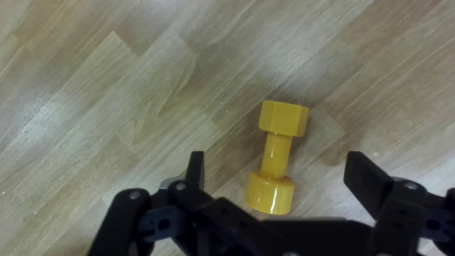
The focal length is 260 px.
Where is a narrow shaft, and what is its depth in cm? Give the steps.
Pixel: (278, 142)
Opposite edges: (272, 177), (280, 134)
Size in pixels = √((280 - 272)² + (177 - 134)²) = 44 px
Real size ≈ 2.7 cm
Depth = focal length × real size / size in pixels = 260 × 2.7 / 44 = 16.0 cm
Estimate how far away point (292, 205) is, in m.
0.189
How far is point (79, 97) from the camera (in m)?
0.195
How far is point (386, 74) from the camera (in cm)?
17.0
